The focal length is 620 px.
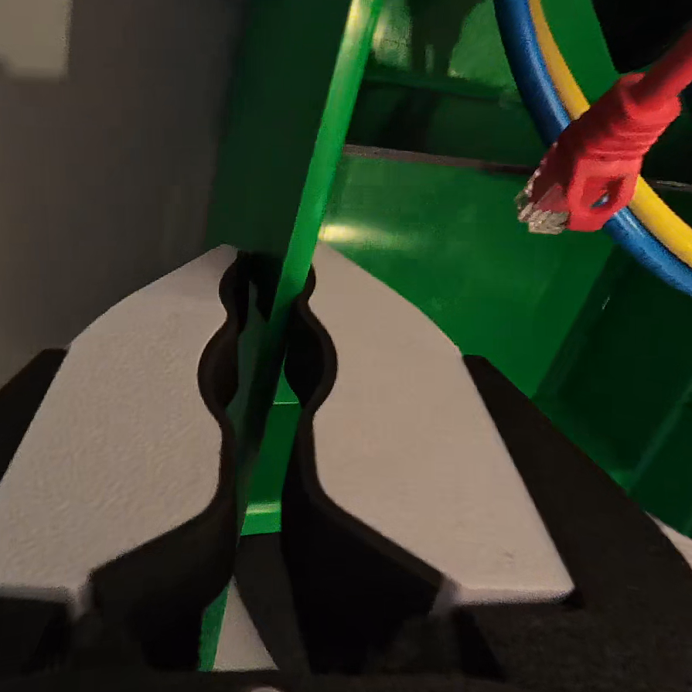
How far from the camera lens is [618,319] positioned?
27.9 centimetres

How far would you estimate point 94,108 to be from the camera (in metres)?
0.165

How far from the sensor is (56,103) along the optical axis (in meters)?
0.161

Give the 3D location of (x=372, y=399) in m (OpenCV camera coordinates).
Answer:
(0.003, 0.007, 0.089)

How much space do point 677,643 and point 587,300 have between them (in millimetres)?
228

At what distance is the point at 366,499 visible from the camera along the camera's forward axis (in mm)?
75

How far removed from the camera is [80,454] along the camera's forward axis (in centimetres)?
7.6

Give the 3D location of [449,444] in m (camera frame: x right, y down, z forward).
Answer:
(0.013, 0.012, 0.084)

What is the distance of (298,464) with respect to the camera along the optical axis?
78mm

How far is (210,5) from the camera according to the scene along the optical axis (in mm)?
161

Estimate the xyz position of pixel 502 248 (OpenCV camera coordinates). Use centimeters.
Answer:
(5.7, -3.9, 24.2)

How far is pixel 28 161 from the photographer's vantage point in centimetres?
16.7

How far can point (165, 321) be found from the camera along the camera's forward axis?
9.8 centimetres
